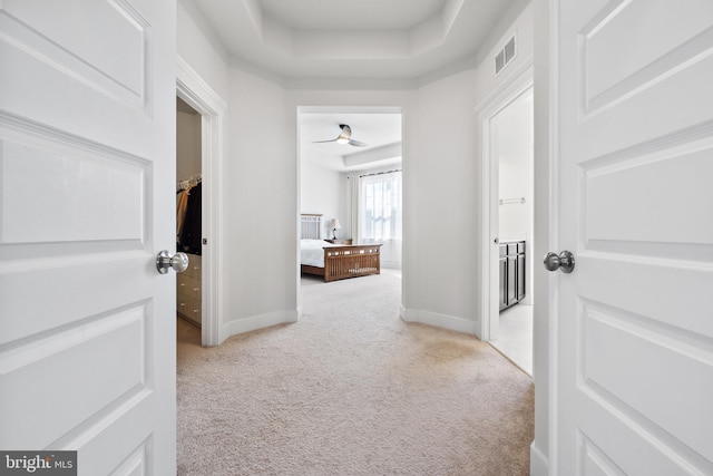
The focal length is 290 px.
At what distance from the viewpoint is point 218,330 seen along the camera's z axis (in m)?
2.45

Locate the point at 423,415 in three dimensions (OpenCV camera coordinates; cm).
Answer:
(35, 93, 153)

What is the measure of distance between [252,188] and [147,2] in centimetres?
209

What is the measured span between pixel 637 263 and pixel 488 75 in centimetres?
232

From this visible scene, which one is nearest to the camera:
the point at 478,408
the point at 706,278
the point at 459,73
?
the point at 706,278

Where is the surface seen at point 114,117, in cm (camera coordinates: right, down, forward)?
(-52, -26, 62)

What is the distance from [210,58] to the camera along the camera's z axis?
7.39ft

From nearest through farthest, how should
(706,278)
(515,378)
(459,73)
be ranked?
(706,278) < (515,378) < (459,73)

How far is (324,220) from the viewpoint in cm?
816

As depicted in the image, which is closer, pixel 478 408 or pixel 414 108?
pixel 478 408

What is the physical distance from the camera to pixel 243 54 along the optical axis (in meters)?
2.59

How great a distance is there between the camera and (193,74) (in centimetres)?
198

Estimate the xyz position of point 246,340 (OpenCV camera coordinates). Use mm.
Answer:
(-957, 894, 2533)

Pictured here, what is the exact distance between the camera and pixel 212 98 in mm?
2285

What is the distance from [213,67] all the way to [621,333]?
286 centimetres

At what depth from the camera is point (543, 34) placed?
1147 mm

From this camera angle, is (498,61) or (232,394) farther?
(498,61)

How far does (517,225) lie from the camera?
4.05 m

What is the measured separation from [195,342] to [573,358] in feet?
8.88

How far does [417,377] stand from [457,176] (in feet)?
5.90

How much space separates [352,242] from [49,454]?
7865mm

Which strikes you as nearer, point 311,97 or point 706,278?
point 706,278

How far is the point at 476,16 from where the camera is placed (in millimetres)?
2135
